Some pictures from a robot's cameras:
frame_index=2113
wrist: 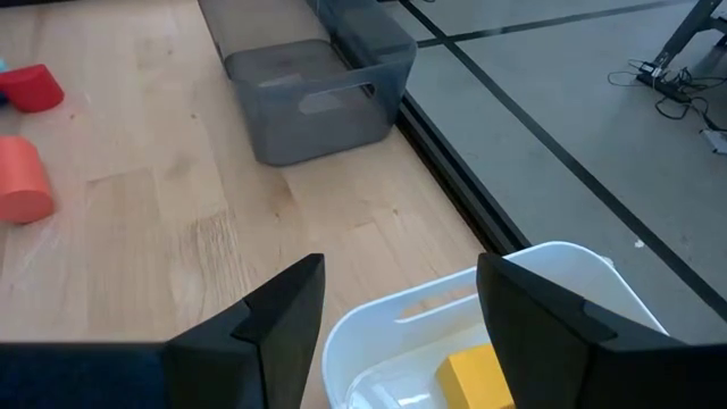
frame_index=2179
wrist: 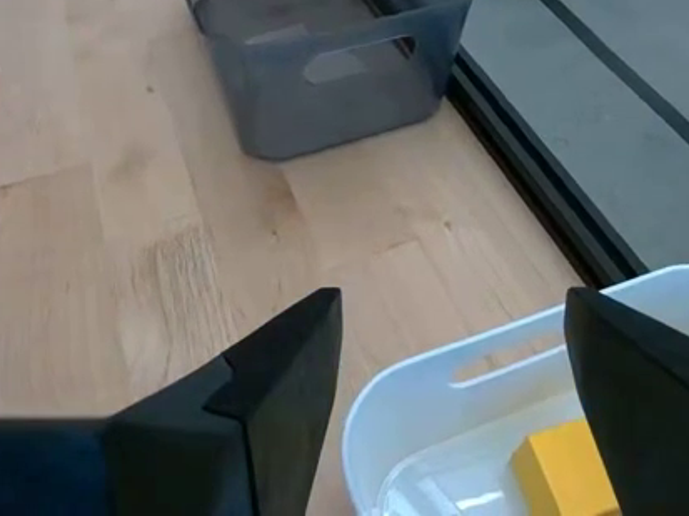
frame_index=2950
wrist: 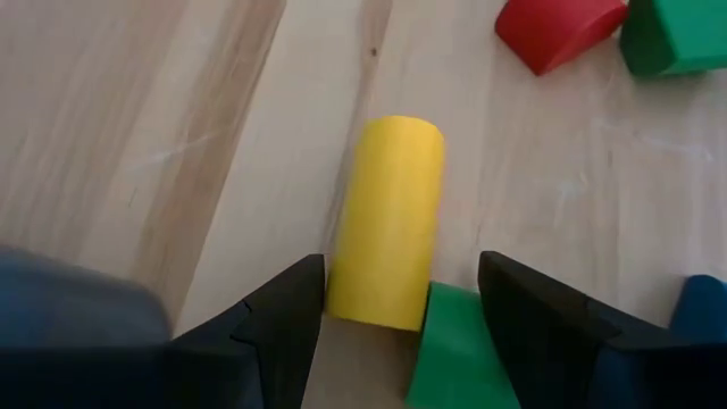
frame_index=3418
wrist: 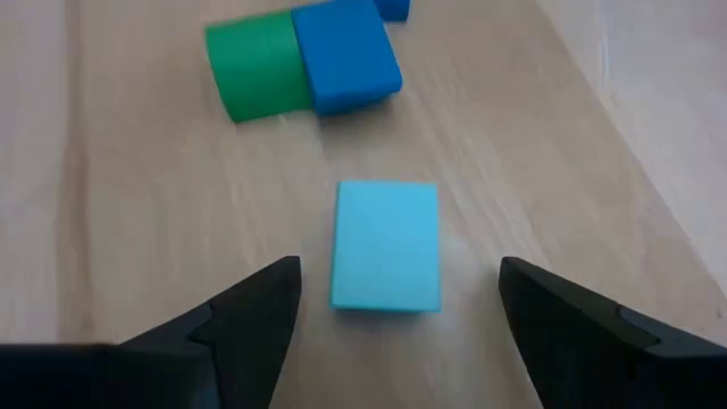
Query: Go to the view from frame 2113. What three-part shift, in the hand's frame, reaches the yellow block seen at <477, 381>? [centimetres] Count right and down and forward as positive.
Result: 4.4, 8.7, 4.1
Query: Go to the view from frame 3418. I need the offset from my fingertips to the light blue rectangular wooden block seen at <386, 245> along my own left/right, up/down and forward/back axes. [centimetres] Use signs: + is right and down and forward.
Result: -0.5, -1.0, -0.5
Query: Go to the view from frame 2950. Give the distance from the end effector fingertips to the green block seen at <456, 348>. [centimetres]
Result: 2.7
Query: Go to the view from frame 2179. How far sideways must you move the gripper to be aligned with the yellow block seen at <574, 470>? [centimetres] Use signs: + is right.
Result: 4.6
